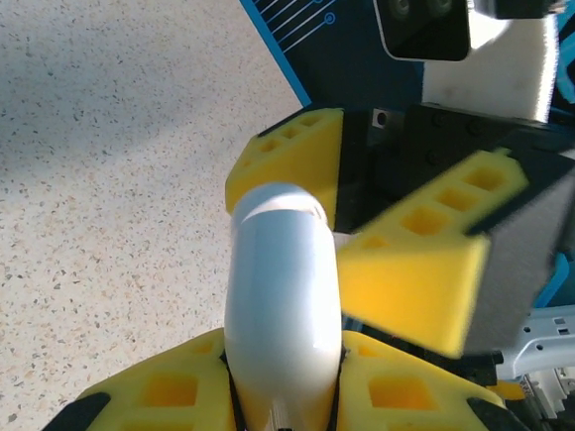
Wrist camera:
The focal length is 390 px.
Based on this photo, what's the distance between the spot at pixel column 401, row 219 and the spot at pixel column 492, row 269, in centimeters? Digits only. 2.5
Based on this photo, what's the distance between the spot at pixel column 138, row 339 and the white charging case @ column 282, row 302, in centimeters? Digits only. 23.6
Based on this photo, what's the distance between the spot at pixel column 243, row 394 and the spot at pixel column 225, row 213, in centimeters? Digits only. 32.2
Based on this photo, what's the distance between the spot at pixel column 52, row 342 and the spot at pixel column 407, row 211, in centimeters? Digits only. 21.7
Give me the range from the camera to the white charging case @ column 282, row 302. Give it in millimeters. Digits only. 61
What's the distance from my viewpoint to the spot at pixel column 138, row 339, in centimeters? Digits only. 26.2
